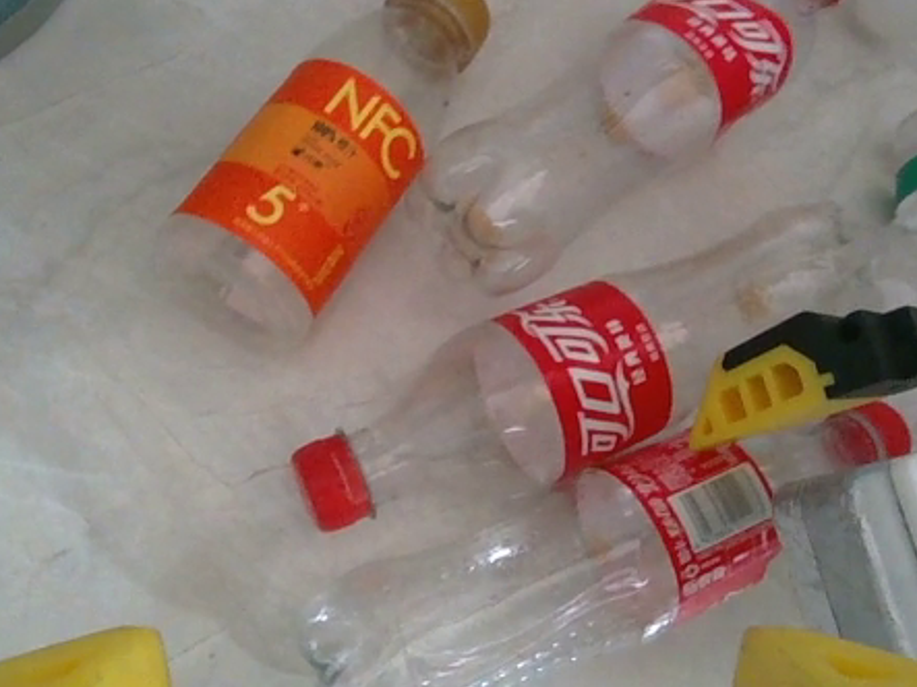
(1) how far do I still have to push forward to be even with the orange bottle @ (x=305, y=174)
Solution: 19.0 centimetres
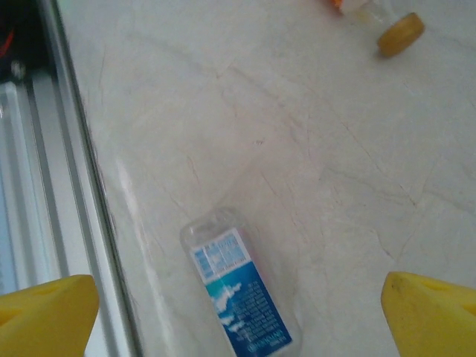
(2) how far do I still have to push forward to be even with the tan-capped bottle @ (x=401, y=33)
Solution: 24.1 centimetres
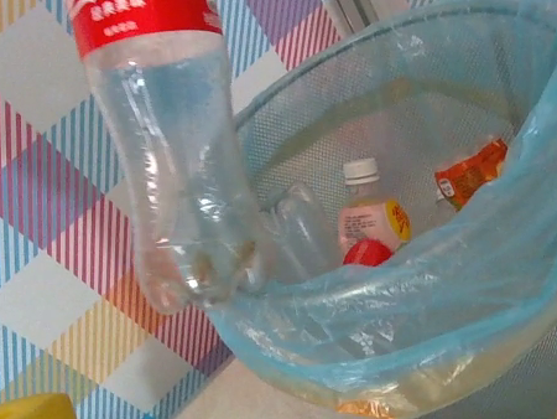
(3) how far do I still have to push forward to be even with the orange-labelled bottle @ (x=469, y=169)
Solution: 30.2 centimetres
